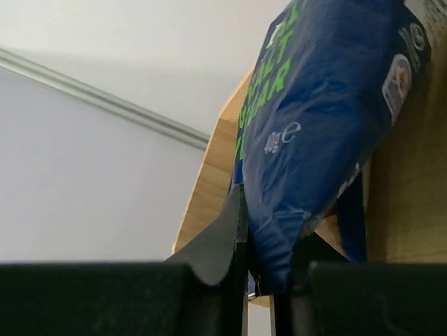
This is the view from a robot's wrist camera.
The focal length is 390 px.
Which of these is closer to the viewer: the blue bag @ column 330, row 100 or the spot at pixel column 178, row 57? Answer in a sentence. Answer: Of the blue bag @ column 330, row 100 and the spot at pixel column 178, row 57, nearest the camera position is the blue bag @ column 330, row 100.
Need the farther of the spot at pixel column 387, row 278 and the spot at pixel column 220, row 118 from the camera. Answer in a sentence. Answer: Given the spot at pixel column 387, row 278 and the spot at pixel column 220, row 118, the farther one from the lens is the spot at pixel column 220, row 118.
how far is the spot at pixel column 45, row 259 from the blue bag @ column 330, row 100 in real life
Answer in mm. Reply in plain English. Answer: Straight-line distance, the blue bag @ column 330, row 100 to the spot at pixel column 45, row 259: 780 mm.
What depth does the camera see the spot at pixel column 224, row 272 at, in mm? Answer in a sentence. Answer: From the lens, the spot at pixel column 224, row 272 is about 74 mm away.
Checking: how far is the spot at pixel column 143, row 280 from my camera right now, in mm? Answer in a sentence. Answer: The camera sees the spot at pixel column 143, row 280 at a depth of 37 mm.
